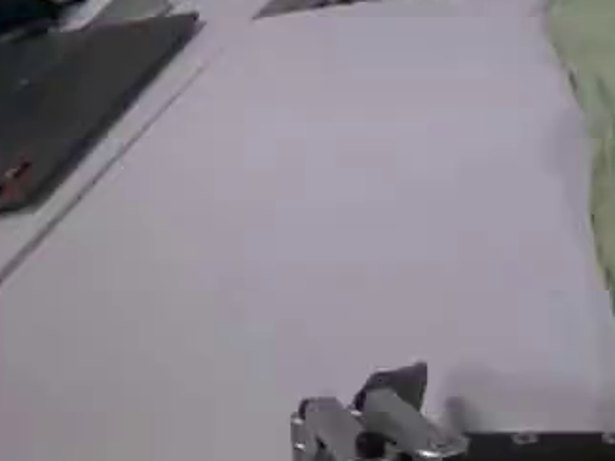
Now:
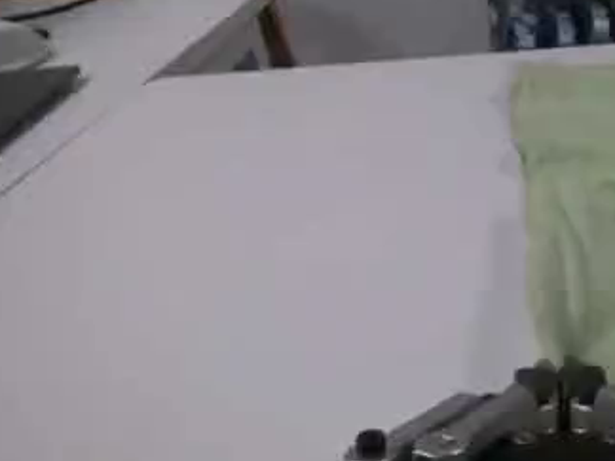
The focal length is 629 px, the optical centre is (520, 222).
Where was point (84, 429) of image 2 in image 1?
[265, 227]
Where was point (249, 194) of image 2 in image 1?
[347, 92]
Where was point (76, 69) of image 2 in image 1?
[194, 15]
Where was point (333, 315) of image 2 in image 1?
[416, 161]
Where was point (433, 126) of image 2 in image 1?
[483, 37]
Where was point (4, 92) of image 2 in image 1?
[148, 34]
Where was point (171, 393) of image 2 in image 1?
[315, 207]
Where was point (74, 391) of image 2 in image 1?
[253, 209]
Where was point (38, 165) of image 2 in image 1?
[187, 85]
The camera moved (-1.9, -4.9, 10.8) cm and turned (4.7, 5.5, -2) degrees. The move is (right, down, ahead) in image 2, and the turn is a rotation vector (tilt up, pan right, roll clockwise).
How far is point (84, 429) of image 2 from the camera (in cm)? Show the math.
Match in image 1: (265, 227)
Lens distortion: small
Without the rotation = (265, 227) rotated by (-4.7, -5.5, 2) degrees = (190, 270)
Disparity in y = 270 − 429 = -159 px
Pixels from centre = 270 − 222 = 48 px
Depth = (focal length × move down − pixels from centre × move ahead) ÷ disparity = (629 × (-4.9) − 48 × 10.8) ÷ (-159) = (-3082.1 − 518.4) ÷ (-159) = -3600.5 ÷ (-159) = 22.6 cm
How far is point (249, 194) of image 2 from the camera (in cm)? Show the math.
Match in image 1: (347, 92)
Lens distortion: small
Without the rotation = (347, 92) rotated by (-4.7, -5.5, 2) degrees = (287, 135)
Disparity in y = 135 − 194 = -59 px
Pixels from centre = 135 − 222 = -87 px
Depth = (focal length × move down − pixels from centre × move ahead) ÷ disparity = (629 × (-4.9) − (-87) × 10.8) ÷ (-59) = (-3082.1 − (-939.6)) ÷ (-59) = -2142.5 ÷ (-59) = 36.3 cm
